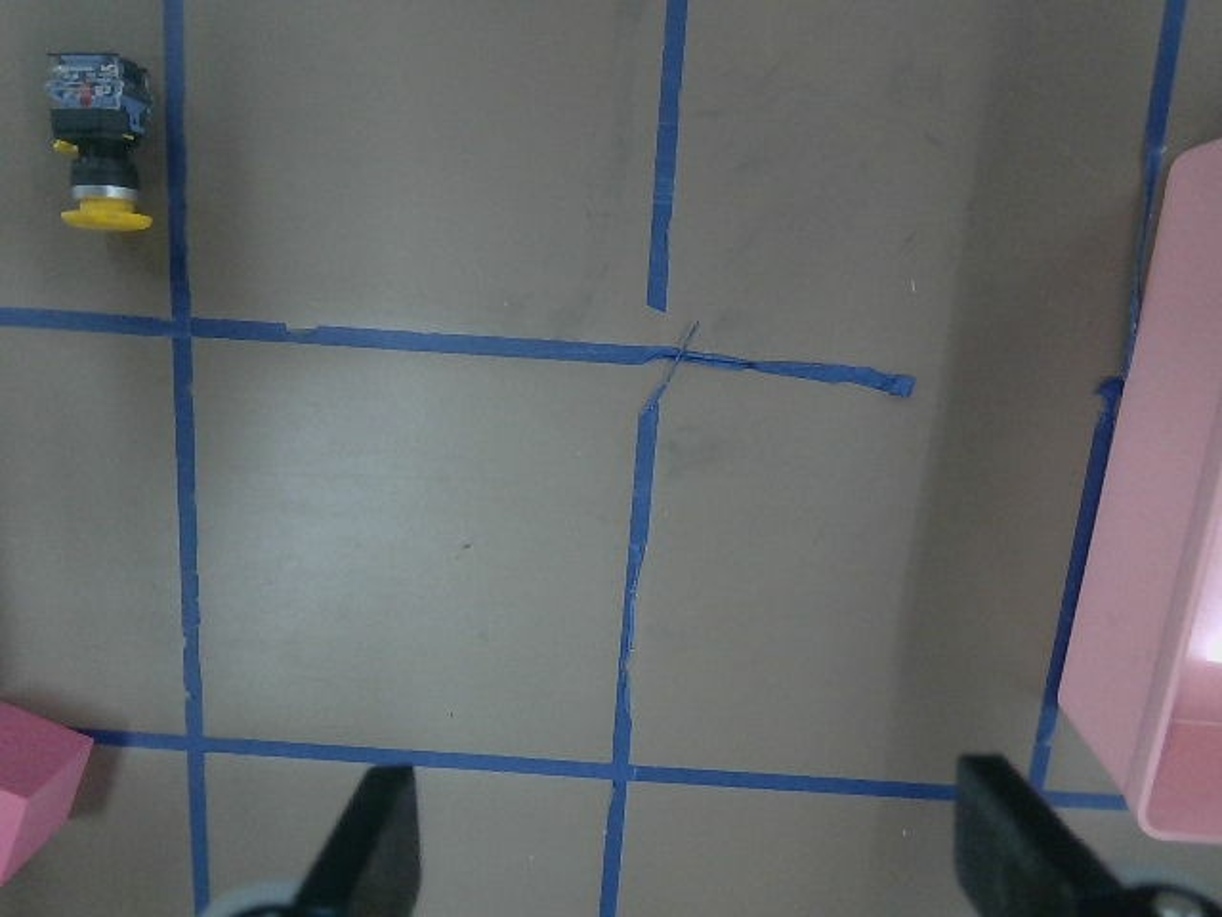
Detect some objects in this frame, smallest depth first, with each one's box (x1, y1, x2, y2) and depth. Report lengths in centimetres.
1. pink box: [1060, 141, 1222, 842]; 40.2 cm
2. pink block: [0, 703, 92, 885]; 46.9 cm

